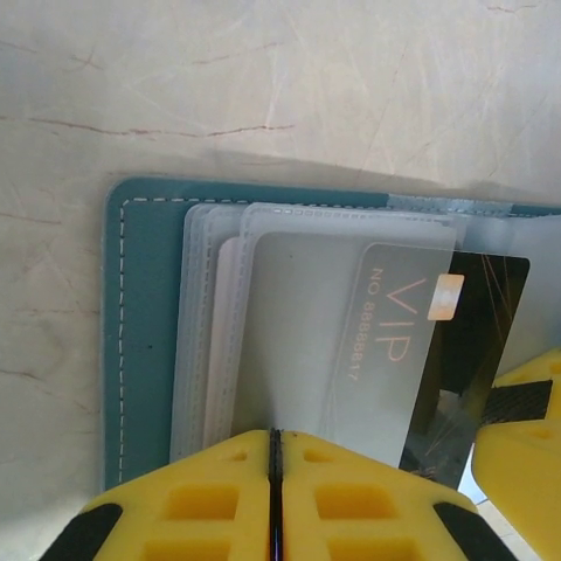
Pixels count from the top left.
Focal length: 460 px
side-to-side offset of the single teal folding card holder at pixel (139, 339) from fingertips
(in inches)
Just about 1.0 inches left.

The single teal folding card holder at pixel (139, 339): does the gripper go up or down in its camera picture to point straight at it?
Needs to go up.

